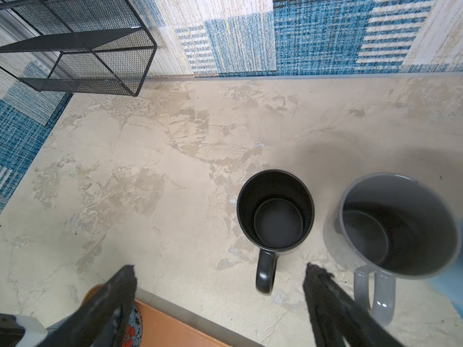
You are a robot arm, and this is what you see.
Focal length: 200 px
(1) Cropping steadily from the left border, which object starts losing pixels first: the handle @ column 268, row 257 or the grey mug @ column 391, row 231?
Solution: the handle
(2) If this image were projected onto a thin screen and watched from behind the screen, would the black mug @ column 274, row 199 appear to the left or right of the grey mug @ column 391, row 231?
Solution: right
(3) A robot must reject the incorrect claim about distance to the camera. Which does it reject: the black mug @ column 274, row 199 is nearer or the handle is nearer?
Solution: the black mug is nearer
